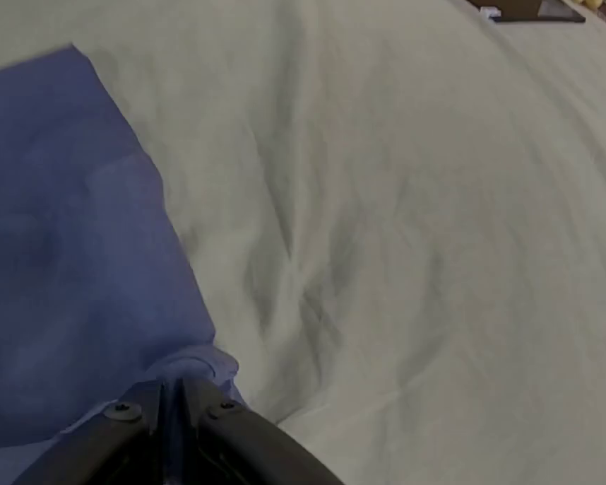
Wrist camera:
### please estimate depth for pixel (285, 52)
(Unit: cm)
about 23.1cm

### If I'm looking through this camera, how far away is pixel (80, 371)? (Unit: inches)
about 4.6in

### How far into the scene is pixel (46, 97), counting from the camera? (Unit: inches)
about 6.3in

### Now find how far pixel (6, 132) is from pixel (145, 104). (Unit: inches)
about 2.9in

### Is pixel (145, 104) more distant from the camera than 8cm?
yes

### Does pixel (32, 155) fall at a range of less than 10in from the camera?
yes

